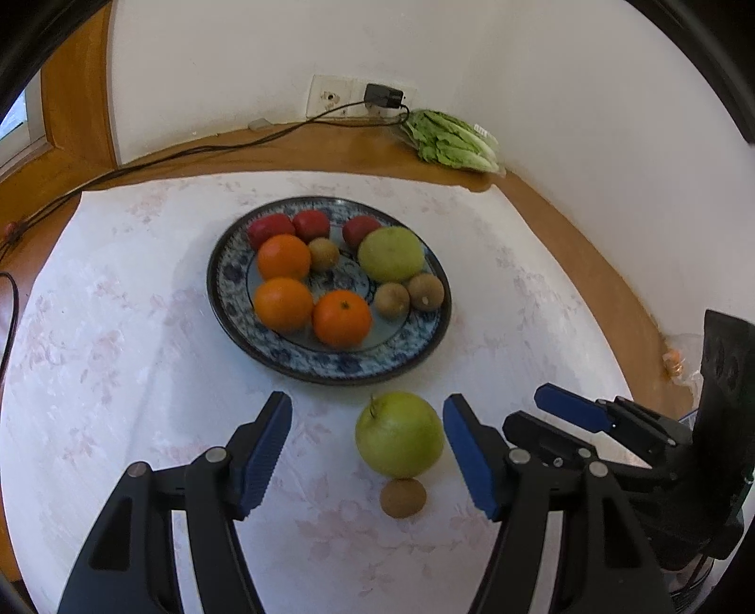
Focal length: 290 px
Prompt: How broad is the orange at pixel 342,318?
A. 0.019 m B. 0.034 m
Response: B

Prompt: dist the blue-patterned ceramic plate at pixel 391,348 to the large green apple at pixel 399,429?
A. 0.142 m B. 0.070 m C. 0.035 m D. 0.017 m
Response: B

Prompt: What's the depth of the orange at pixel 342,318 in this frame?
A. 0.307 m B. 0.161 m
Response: B

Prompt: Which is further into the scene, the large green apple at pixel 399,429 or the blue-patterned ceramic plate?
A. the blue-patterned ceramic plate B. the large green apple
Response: A

